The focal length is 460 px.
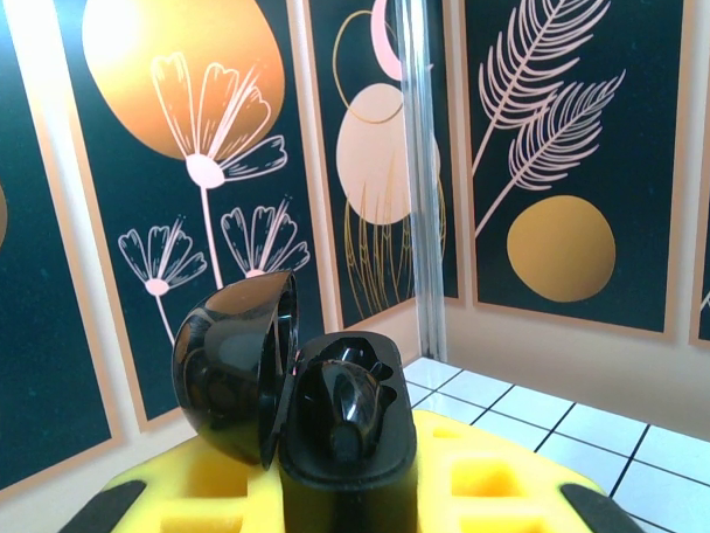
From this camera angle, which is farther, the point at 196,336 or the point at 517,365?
the point at 517,365

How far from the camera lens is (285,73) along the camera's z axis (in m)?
0.672

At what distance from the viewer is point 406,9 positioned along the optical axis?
2.691 feet

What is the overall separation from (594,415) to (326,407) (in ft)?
2.457

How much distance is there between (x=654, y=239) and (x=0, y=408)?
2.765 feet

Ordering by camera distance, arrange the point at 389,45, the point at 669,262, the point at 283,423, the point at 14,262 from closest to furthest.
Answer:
1. the point at 283,423
2. the point at 14,262
3. the point at 669,262
4. the point at 389,45

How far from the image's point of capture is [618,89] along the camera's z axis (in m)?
0.653

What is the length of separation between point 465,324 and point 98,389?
66.0 cm

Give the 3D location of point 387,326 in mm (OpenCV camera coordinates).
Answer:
(62, 117, 900)

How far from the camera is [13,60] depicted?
442 mm

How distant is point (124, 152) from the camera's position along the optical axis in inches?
20.61

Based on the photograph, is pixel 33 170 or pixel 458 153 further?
pixel 458 153

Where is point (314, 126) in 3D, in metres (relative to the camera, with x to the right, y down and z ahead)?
(-0.063, -0.219, 0.722)

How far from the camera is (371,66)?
31.42 inches

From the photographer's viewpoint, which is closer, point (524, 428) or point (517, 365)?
point (524, 428)

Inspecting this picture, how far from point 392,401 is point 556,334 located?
81.3 centimetres

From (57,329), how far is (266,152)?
0.348 meters

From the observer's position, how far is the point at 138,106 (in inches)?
20.82

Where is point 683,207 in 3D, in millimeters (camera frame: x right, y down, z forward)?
(451, -81, 635)

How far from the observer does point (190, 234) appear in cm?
59.3

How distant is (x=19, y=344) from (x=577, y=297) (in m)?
0.776

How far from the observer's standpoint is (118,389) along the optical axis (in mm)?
546

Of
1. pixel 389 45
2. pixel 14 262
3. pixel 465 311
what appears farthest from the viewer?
pixel 465 311
